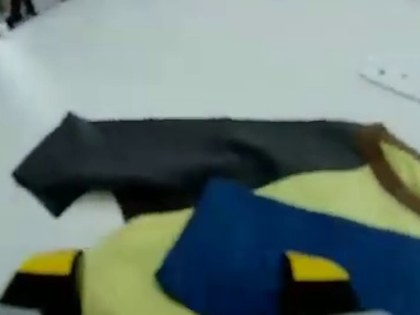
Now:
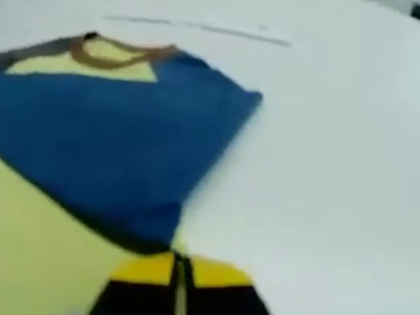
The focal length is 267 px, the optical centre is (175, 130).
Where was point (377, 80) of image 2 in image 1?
out of view
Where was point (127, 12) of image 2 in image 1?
[380, 72]
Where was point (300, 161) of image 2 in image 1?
out of view
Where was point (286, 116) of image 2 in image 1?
out of view
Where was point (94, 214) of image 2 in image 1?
out of view
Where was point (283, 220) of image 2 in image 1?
out of view
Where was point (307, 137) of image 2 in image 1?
out of view
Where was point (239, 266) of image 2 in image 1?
out of view
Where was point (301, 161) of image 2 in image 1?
out of view
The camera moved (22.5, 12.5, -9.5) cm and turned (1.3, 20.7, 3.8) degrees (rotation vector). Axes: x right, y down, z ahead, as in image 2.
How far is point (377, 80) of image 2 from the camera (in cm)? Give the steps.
Same point in image 1: out of view, so can't triangulate
Estimated depth: about 24.5 cm
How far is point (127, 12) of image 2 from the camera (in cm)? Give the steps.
Same point in image 1: (380, 72)
Lens distortion: too large to triangulate
Estimated depth: about 42.2 cm
